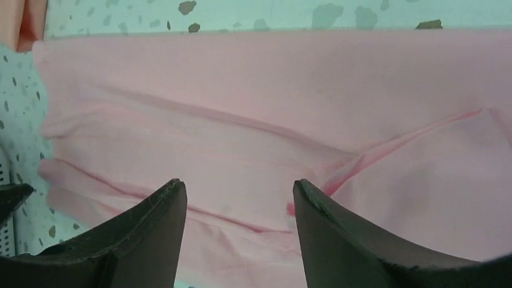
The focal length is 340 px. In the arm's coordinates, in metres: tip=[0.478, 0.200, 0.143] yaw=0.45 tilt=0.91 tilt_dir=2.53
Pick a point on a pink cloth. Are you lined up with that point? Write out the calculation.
Pink cloth: pixel (393, 120)
Spot straight below the gripper: (330, 151)
Offset right in the picture ~ 0.043 m
Offset up in the picture ~ 0.025 m
Picture right, in the arm's axes = (cos(yaw), sin(yaw)) = (cos(0.45), sin(0.45)) = (0.900, 0.435)
Picture up, in the arm's axes = (-sin(yaw), cos(yaw)) = (-0.435, 0.900)
Move = offset right * picture right + offset up * picture up = 0.043 * (0.900, 0.435) + 0.025 * (-0.435, 0.900) = (0.028, 0.041) m
Goal = tip + move = (0.478, 0.200) + (0.028, 0.041) = (0.506, 0.241) m
Length of the move = sqrt(0.028**2 + 0.041**2) = 0.050 m
Lined up (within 0.02 m)? 0.050 >= 0.02, so no
